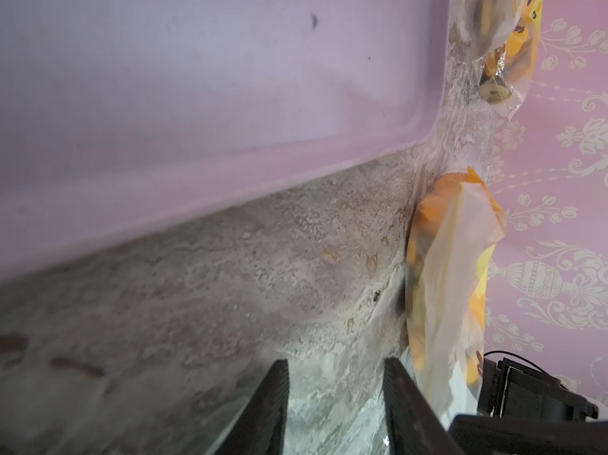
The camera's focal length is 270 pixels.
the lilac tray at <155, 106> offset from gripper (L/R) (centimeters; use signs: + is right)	-3.8
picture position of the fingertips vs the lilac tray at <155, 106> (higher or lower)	lower
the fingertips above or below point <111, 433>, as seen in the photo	above
